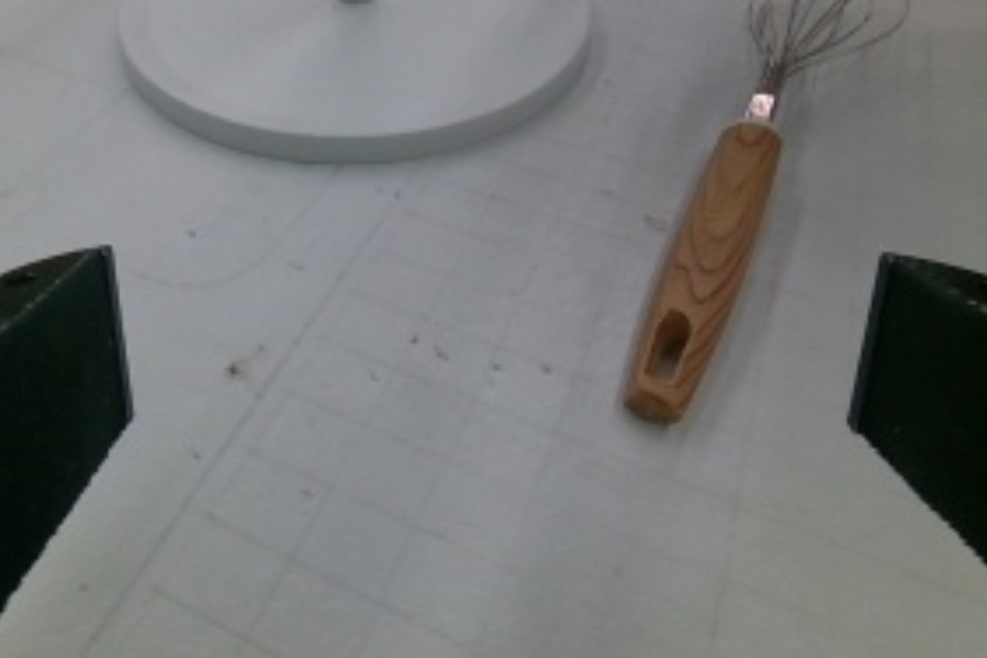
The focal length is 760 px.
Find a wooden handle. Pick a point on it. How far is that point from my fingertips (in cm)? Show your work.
Where the fingertips would meet: at (482, 281), depth ≈ 11.2 cm
Wooden handle: at (698, 281), depth ≈ 21.9 cm
Forward = object depth − fingertip depth = 21.9 − 11.2 = 10.7 cm
Right of the fingertips ≈ 7.3 cm
Down from the fingertips ≈ 0.6 cm
Straight-line distance = √(forward² + right² + down²) = √(10.7² + 7.3² + 0.6²) = 13.0 cm
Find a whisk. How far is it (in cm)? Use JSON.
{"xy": [824, 1], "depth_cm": 37.7}
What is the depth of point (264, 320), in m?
0.229
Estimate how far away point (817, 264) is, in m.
0.251
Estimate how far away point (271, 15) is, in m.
0.337
